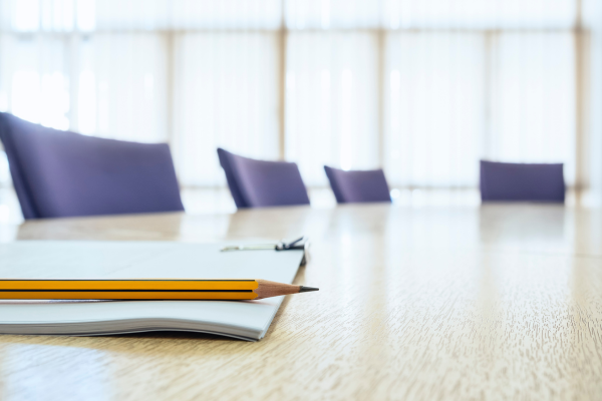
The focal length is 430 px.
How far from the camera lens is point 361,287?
236mm

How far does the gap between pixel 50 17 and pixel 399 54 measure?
2.88 metres

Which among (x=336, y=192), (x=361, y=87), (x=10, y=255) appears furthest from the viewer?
(x=361, y=87)

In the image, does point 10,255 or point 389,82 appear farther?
point 389,82

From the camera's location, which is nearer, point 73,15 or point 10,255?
point 10,255

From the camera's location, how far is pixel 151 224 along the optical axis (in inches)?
25.2

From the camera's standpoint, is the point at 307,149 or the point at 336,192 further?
the point at 307,149

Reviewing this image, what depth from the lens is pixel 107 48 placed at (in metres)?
3.53

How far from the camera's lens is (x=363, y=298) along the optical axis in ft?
0.69

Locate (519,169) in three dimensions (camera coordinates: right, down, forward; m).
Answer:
(1.16, -0.16, 2.29)

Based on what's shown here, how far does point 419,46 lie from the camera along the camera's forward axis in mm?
3535

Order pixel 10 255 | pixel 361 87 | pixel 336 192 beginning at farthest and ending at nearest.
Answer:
pixel 361 87 > pixel 336 192 > pixel 10 255

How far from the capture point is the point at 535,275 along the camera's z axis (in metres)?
0.27

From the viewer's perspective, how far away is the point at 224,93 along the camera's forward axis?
11.6 feet

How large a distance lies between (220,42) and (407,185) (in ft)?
6.37

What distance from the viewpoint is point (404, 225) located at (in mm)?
683

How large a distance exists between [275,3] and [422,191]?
1.97 metres

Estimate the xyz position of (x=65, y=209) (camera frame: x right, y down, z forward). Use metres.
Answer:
(-0.44, 0.02, 0.81)

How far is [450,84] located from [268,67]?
150 cm

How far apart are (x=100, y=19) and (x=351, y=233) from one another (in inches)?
148

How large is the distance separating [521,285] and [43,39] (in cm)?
421

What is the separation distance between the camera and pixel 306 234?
53 cm

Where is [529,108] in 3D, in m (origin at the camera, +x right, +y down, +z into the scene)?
(1.85, -0.74, 3.50)
